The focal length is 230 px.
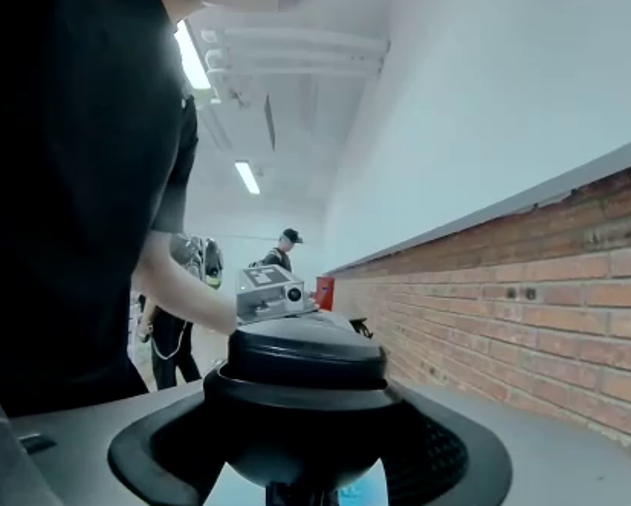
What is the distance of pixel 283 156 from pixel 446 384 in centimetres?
344.0

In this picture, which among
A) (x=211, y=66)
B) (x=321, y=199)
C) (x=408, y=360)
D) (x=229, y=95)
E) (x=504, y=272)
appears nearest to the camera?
(x=504, y=272)

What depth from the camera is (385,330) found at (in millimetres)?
1523

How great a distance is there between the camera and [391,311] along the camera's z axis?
1460 mm

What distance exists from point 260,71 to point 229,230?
3.24 m

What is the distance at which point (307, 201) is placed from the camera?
4765 mm

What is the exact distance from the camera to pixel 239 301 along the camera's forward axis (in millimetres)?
265

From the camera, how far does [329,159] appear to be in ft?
11.35

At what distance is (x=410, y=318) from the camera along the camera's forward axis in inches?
47.06

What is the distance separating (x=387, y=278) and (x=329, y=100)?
6.402 ft

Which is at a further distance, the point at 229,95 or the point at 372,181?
the point at 229,95

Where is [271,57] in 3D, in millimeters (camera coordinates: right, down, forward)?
(-321, -1467, 1426)

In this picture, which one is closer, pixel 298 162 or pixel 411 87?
pixel 411 87

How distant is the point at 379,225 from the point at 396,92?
31.94 inches

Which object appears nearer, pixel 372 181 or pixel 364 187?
pixel 372 181

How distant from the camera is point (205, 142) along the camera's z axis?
8.961ft

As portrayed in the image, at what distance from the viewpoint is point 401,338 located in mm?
1268

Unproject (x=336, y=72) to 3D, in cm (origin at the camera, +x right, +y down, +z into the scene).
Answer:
(17.1, -140.7, 155.0)

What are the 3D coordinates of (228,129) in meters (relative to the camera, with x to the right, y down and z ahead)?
(-1.032, -1.493, 2.494)

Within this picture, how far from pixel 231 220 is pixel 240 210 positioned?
0.30 meters

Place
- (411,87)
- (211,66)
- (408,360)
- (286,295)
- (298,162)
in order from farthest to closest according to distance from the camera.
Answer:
(298,162)
(211,66)
(408,360)
(411,87)
(286,295)

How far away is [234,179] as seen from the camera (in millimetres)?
3896

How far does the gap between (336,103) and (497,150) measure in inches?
88.57
